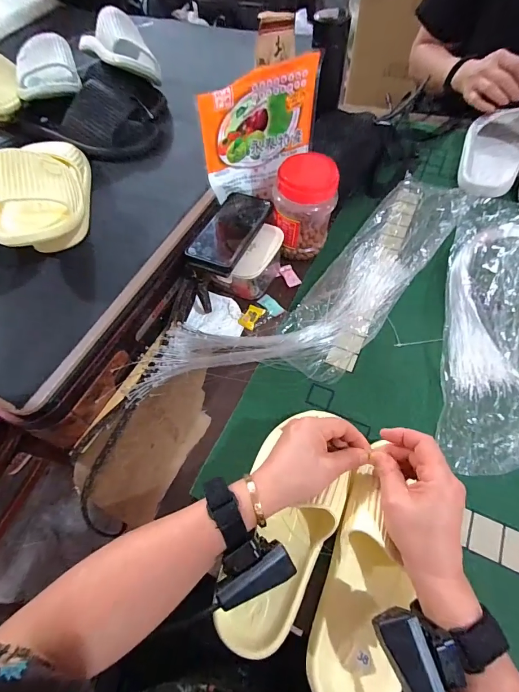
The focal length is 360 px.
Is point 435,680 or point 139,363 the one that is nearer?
point 435,680

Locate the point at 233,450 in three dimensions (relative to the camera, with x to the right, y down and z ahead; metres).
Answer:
(-0.034, 0.132, 0.445)

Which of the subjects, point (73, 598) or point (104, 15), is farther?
point (104, 15)

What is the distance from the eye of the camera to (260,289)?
567 mm

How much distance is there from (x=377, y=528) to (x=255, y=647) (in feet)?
0.519

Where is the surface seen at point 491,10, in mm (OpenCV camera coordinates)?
(465, -675, 763)

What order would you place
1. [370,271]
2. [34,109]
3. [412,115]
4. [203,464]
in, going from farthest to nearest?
[412,115] → [34,109] → [370,271] → [203,464]

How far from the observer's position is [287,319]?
531 mm

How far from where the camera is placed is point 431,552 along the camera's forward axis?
304mm

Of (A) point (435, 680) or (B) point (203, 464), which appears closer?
(A) point (435, 680)

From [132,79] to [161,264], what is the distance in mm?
410

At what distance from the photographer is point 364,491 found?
364mm

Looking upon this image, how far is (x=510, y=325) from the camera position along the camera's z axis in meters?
0.472

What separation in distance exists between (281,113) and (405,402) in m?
0.439

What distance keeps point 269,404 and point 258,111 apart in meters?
0.403

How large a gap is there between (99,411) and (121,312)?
0.137m

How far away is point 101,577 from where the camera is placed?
0.936ft

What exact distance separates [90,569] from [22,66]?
830 millimetres

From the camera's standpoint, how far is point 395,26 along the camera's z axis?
1570 mm

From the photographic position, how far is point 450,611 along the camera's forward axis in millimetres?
288

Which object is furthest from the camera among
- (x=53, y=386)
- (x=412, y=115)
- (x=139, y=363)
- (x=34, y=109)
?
(x=412, y=115)

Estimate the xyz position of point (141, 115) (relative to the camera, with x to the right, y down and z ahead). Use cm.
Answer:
(-20.7, -40.4, 63.1)

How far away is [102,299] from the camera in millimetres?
440
